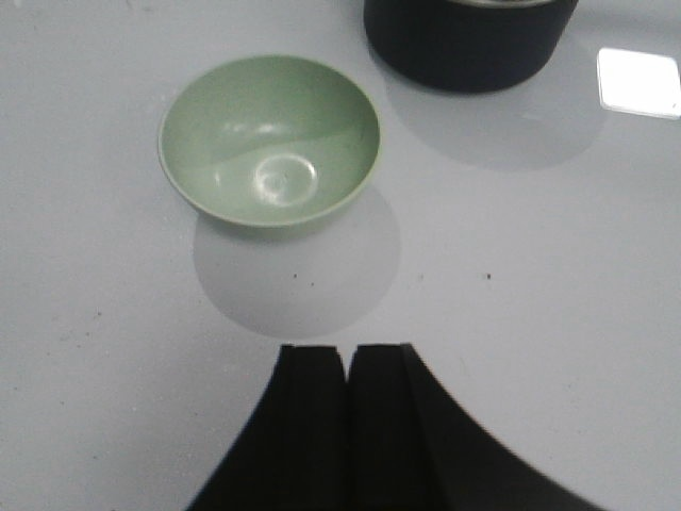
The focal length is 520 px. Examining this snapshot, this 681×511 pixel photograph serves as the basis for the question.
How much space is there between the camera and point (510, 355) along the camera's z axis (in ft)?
1.029

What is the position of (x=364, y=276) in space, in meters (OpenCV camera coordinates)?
(0.018, 0.021, 0.337)

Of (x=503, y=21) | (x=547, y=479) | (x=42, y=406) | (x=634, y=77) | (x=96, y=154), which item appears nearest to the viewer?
(x=547, y=479)

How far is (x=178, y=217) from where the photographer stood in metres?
0.353

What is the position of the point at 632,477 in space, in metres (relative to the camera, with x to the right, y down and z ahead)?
(0.158, 0.125, 0.283)

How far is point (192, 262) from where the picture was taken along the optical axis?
338 mm

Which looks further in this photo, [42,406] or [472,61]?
[472,61]

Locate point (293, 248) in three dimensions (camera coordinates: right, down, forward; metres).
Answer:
(-0.029, 0.004, 0.345)

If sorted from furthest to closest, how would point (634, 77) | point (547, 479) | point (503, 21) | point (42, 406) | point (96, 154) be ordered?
point (634, 77) > point (96, 154) > point (503, 21) > point (42, 406) > point (547, 479)

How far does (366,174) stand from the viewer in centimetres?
31.9

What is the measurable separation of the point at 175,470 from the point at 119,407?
0.156 feet

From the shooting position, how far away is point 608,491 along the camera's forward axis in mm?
279

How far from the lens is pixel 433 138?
39.3 cm

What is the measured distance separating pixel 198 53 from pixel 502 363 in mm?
329

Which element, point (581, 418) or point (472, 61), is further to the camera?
point (472, 61)

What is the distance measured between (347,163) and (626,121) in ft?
0.727

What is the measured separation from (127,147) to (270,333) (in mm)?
178

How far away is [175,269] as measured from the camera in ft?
1.098

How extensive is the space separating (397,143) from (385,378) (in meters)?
0.311

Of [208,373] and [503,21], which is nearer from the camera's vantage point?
[208,373]

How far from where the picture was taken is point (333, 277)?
33.6cm

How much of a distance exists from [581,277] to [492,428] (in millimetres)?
118

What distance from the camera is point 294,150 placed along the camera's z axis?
38.6cm
